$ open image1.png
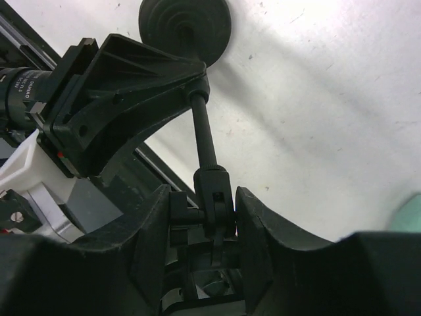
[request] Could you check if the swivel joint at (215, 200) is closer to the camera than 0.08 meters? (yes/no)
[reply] No
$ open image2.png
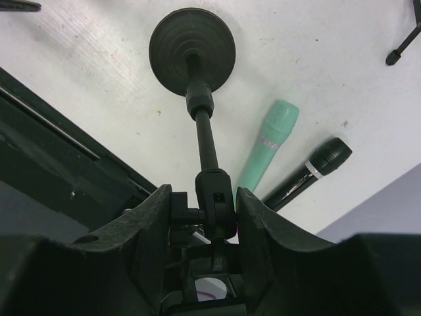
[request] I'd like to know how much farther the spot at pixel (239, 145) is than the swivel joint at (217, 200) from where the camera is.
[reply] 0.30 meters
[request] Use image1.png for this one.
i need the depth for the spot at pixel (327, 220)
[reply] 0.38 meters
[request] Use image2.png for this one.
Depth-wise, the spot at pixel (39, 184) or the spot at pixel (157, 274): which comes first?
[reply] The spot at pixel (157, 274)
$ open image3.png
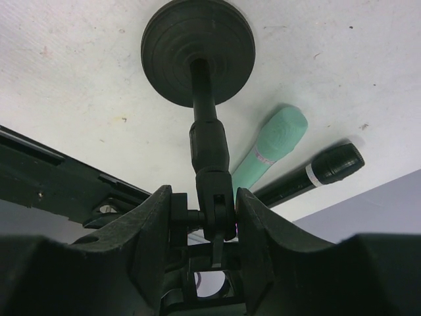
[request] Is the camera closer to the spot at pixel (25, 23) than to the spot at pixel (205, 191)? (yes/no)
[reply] No
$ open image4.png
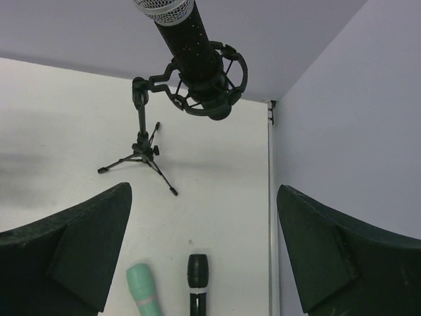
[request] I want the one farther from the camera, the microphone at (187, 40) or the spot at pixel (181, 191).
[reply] The spot at pixel (181, 191)
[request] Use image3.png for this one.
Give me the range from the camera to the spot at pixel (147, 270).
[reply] 0.08 meters
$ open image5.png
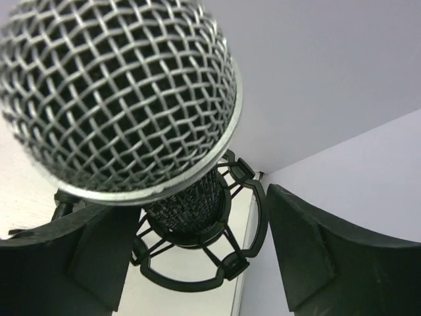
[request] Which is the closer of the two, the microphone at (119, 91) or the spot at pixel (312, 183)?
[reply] The microphone at (119, 91)
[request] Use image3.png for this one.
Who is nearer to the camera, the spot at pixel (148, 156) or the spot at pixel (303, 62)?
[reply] The spot at pixel (303, 62)
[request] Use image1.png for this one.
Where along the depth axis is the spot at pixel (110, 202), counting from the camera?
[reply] 0.54 meters
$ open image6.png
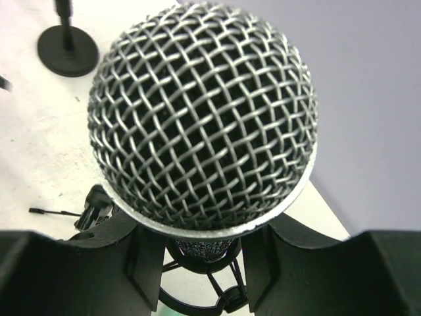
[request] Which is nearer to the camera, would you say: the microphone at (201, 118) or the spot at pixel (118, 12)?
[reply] The microphone at (201, 118)
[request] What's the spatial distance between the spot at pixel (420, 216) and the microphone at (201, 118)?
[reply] 0.67 meters
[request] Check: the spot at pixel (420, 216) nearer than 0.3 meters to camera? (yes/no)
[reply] No
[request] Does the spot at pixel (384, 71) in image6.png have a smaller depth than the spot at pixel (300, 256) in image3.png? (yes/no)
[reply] No
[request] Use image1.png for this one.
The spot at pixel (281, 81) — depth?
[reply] 0.33 meters
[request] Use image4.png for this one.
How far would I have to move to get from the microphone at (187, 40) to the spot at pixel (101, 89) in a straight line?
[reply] 0.48 meters
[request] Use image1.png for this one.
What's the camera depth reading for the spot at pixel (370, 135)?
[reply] 0.32 meters
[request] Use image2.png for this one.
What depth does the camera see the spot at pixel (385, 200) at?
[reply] 0.54 meters
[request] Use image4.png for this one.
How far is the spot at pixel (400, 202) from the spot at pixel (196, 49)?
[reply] 0.34 meters
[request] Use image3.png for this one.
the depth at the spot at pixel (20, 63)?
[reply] 0.25 meters
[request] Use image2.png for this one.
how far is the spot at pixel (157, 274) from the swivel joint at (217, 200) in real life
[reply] 0.05 meters
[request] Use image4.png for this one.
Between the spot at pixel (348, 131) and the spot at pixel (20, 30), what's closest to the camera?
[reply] The spot at pixel (348, 131)
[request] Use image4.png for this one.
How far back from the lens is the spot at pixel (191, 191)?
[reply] 0.60 meters
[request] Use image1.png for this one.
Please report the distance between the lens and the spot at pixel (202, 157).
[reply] 0.16 meters
